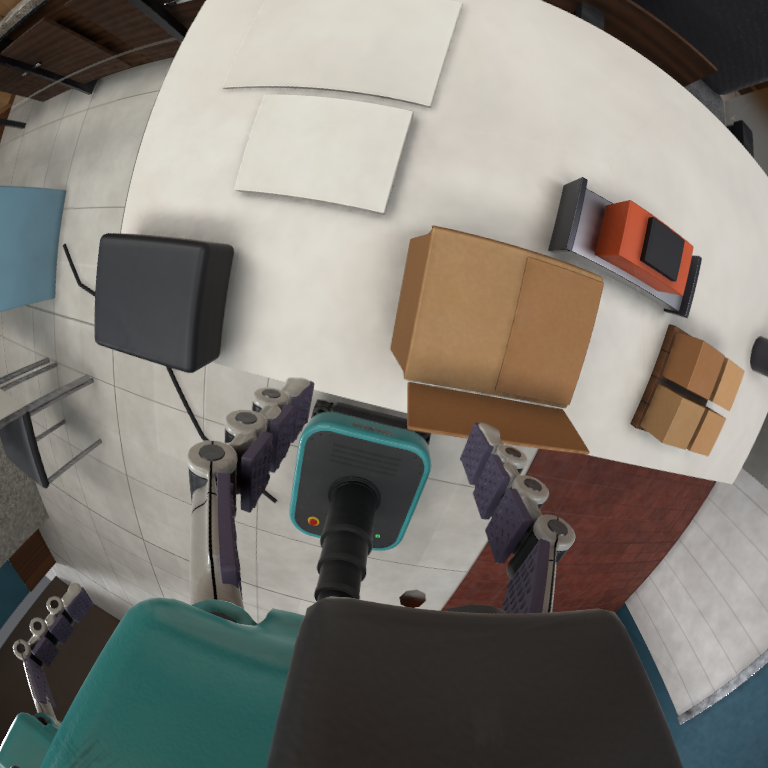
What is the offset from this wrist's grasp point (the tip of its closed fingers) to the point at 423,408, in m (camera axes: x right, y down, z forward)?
(0.034, -0.001, 0.157)

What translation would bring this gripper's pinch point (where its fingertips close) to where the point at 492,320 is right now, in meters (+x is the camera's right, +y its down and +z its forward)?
(0.108, -0.088, 0.173)

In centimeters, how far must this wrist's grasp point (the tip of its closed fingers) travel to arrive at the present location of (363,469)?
101.7

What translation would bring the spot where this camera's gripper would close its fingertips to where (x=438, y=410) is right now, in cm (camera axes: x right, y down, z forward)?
(4.8, 0.1, 15.8)

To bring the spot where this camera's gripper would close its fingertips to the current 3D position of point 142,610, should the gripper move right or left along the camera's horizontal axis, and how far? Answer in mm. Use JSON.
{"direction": "left", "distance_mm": 34}

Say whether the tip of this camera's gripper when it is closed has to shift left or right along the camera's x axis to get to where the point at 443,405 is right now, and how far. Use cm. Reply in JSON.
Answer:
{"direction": "right", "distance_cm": 5.5}

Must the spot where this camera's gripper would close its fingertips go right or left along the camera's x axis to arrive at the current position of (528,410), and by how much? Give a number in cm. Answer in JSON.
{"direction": "right", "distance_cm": 15.4}

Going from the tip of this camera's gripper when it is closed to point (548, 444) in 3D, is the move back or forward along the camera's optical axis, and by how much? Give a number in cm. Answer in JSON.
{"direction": "forward", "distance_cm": 13.6}

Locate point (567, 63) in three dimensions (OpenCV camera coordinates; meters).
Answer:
(0.297, -0.518, 0.291)

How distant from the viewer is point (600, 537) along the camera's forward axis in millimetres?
1541

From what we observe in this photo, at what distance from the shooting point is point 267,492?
1.47 meters

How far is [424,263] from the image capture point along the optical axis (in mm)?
310

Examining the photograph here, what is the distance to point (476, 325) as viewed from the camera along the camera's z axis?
1.060ft

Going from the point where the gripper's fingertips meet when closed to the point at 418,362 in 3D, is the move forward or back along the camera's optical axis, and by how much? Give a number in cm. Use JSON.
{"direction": "forward", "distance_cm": 19.1}

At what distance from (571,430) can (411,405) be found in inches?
6.97

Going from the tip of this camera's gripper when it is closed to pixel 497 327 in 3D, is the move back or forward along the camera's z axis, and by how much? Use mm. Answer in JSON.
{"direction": "forward", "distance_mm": 175}

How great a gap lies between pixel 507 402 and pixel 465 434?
0.09 m

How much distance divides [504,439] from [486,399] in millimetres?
67

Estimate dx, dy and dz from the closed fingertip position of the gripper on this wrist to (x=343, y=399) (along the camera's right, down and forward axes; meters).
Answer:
(-0.163, 0.038, 1.151)

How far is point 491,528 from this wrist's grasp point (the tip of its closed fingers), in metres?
0.06
